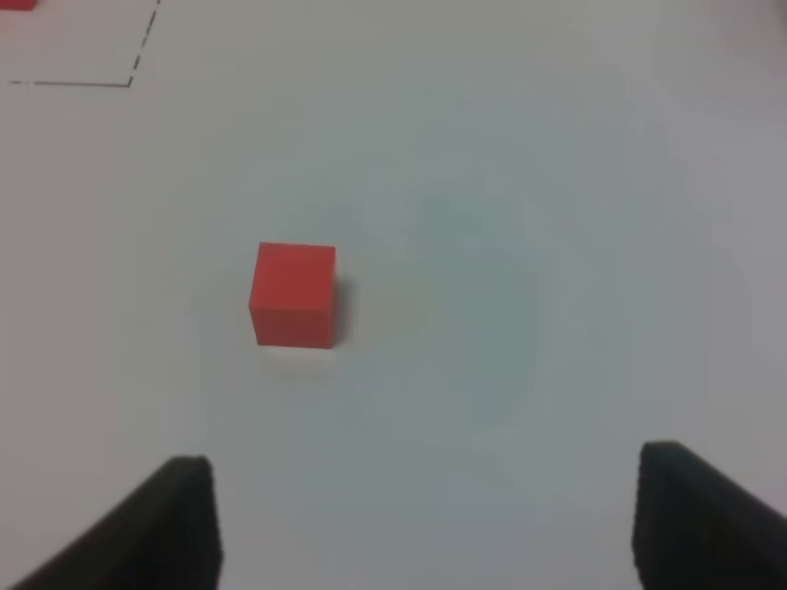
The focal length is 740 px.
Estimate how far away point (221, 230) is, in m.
0.45
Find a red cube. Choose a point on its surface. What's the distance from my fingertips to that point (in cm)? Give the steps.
Where the fingertips would meet: at (419, 489), depth ≈ 12.0 cm
Red cube: at (294, 295), depth ≈ 37.6 cm
Forward = object depth - fingertip depth = 37.6 - 12.0 = 25.6 cm
Right of the fingertips ≈ -5.4 cm
Down from the fingertips ≈ -3.3 cm
Total distance = √(forward² + right² + down²) = √(25.6² + (-5.4)² + (-3.3)²) = 26.4 cm
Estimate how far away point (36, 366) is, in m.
0.39
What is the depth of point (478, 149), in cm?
48.8
